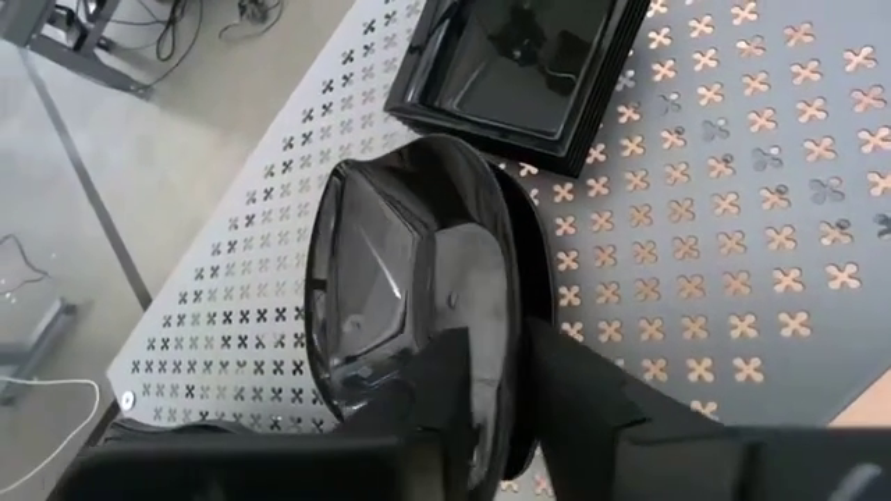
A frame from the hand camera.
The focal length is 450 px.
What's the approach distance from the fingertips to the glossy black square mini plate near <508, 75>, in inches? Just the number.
2.0
